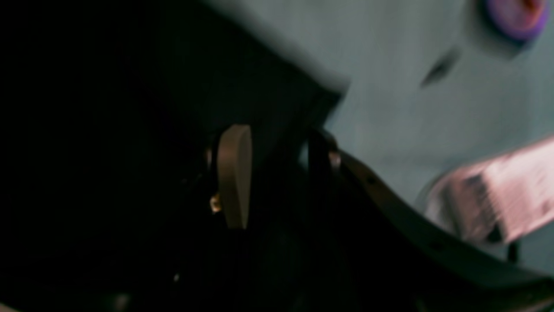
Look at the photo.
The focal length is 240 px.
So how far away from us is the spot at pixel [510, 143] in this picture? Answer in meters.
0.16 meters
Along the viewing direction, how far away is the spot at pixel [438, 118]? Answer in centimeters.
16 centimeters
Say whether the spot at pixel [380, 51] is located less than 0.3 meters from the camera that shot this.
Yes
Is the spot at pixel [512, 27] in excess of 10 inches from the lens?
No
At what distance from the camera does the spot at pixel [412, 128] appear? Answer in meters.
0.17 meters
